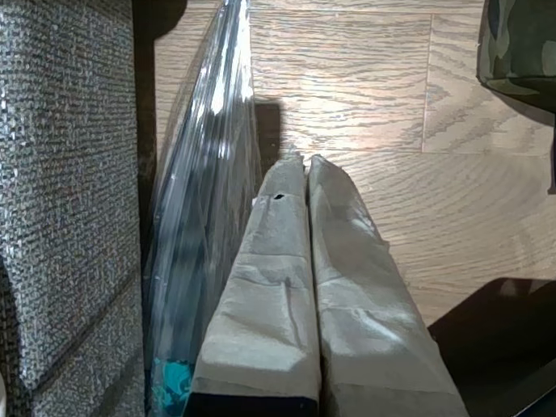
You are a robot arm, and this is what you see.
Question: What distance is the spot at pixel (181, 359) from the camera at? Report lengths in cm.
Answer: about 50.2cm

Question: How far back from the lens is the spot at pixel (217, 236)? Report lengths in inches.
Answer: about 19.5in

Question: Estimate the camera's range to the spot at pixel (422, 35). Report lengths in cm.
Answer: about 51.1cm

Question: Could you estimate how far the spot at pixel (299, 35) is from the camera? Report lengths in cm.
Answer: about 51.0cm

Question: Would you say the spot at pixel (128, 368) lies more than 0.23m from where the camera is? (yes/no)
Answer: yes

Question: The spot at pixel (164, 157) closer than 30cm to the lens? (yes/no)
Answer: no

